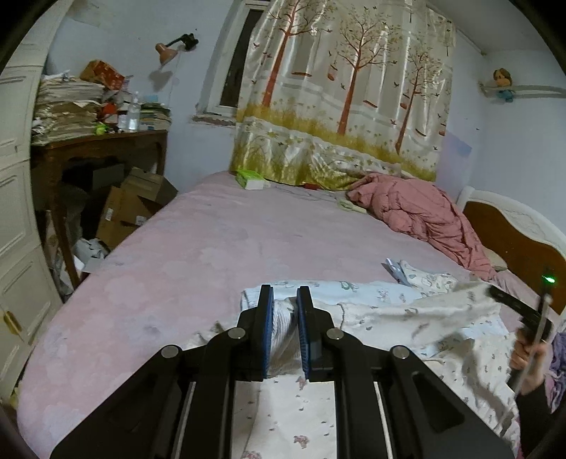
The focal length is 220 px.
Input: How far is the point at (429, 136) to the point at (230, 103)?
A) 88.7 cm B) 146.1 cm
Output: B
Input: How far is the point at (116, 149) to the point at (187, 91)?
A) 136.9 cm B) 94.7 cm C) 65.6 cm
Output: C
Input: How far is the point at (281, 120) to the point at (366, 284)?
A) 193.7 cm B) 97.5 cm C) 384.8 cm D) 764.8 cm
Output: B
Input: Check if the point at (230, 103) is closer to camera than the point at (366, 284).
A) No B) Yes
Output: A
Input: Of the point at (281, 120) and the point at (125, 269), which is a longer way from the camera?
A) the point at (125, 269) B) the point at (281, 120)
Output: B
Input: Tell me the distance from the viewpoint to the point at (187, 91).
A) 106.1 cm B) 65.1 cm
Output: A
